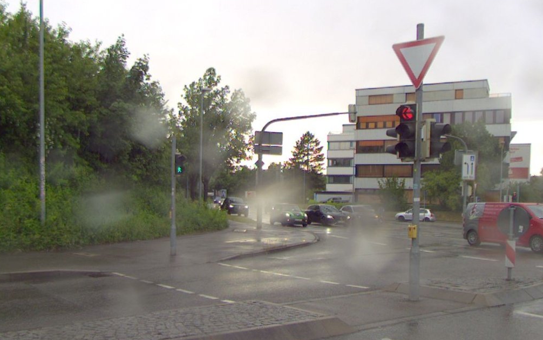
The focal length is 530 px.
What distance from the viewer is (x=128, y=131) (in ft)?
78.7

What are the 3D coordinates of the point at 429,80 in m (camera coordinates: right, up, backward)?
(2.45, 1.34, -8.75)

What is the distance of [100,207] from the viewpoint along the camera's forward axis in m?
17.9

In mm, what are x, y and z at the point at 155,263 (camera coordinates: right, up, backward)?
(-2781, -2133, -12363)

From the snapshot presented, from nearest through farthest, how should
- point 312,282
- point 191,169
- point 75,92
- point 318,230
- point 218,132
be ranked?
point 312,282 → point 75,92 → point 318,230 → point 218,132 → point 191,169

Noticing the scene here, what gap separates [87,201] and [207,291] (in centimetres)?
1081

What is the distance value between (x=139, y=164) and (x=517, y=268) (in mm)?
18960

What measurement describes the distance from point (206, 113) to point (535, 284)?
38934 millimetres

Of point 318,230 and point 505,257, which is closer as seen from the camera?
point 505,257

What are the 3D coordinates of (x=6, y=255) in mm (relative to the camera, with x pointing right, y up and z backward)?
(-6682, -2046, -12679)

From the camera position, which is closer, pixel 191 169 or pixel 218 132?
pixel 218 132

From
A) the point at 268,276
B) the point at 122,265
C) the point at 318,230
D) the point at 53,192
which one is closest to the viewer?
the point at 268,276

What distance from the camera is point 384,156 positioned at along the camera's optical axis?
8.93 meters

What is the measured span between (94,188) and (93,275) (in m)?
9.68

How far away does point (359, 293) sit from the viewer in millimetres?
8827

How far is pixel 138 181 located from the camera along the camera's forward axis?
25.9 metres

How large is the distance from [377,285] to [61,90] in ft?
47.6

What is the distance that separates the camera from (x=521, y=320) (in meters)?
10.4

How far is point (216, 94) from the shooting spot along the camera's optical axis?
5020cm

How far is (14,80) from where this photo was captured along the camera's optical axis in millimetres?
17426

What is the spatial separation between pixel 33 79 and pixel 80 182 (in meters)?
3.81

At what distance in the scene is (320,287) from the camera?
30.9ft

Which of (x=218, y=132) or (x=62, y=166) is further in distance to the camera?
(x=218, y=132)
